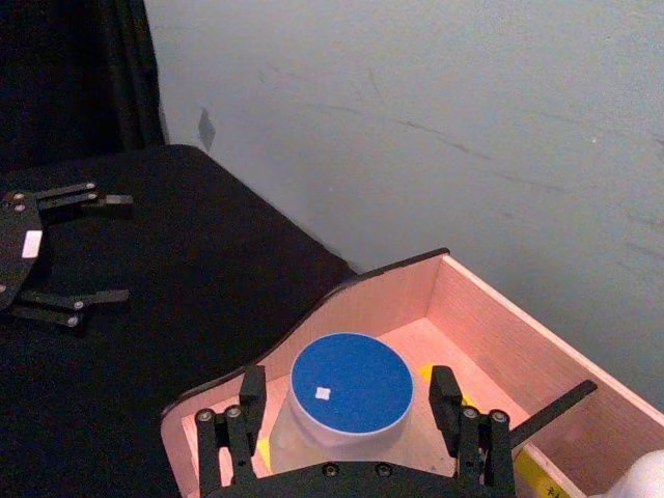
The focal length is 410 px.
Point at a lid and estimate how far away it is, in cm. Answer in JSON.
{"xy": [351, 381], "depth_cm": 14.4}
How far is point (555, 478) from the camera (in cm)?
15.9
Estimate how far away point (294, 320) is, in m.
0.40
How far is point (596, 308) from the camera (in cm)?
26.6
